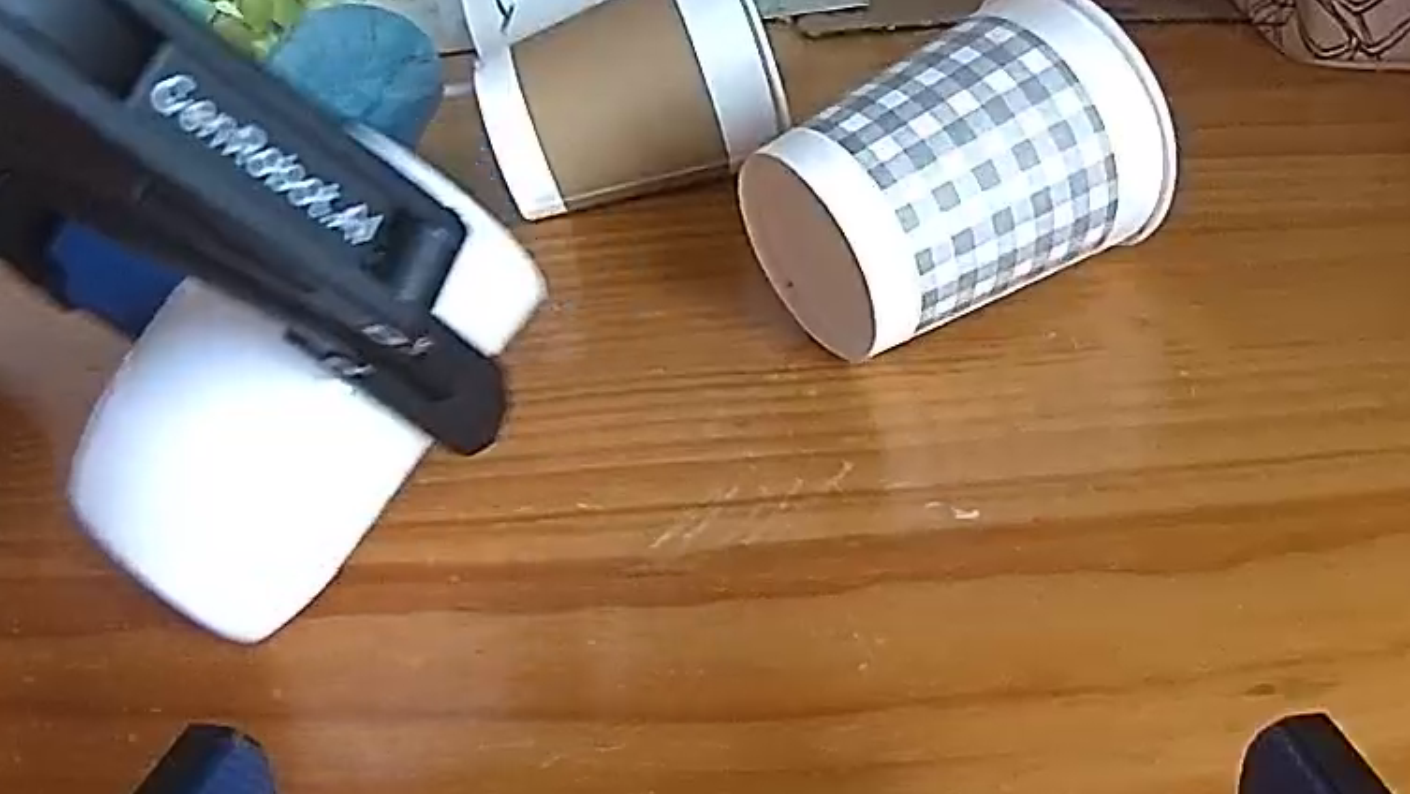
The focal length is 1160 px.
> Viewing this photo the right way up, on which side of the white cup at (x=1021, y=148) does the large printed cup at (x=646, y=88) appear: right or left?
Left.
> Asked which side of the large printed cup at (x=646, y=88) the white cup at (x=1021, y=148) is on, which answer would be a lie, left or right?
Left.
